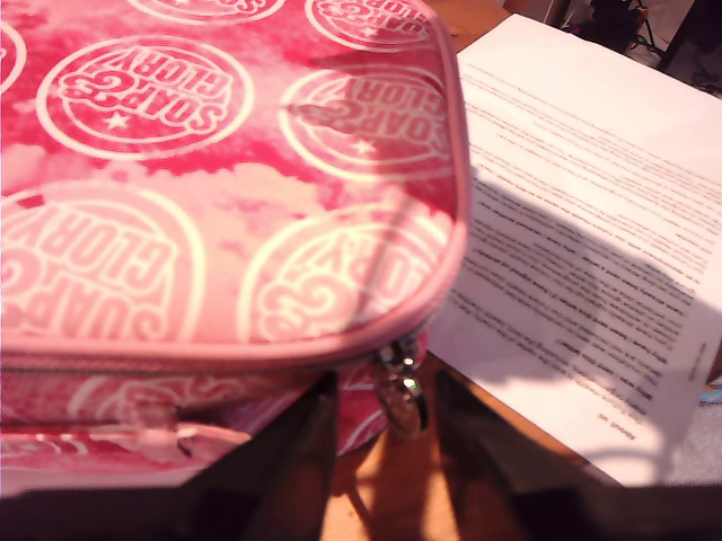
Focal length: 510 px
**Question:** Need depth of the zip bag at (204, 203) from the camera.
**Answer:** 0.114 m

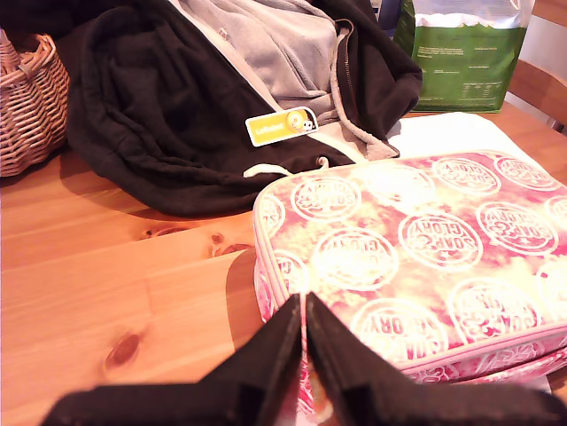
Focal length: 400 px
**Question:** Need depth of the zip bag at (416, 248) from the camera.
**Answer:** 0.269 m

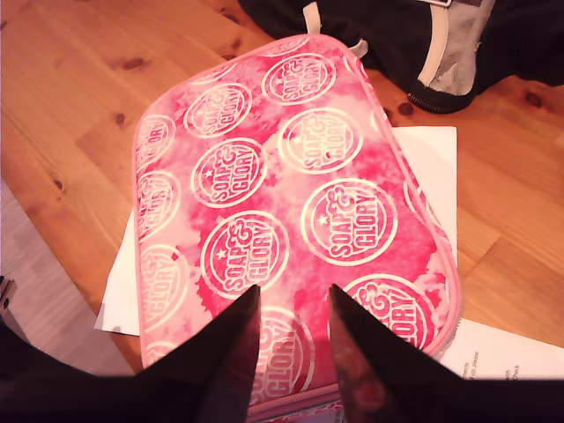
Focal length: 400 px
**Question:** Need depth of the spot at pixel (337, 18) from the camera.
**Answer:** 0.405 m

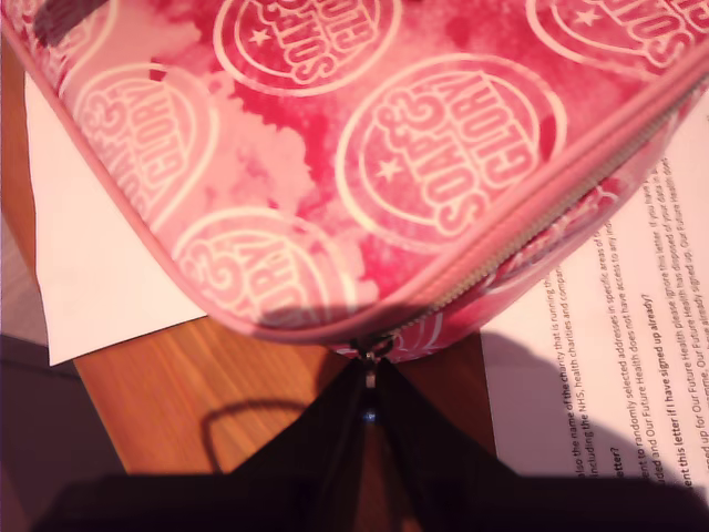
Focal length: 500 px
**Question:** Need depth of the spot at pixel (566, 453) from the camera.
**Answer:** 0.174 m

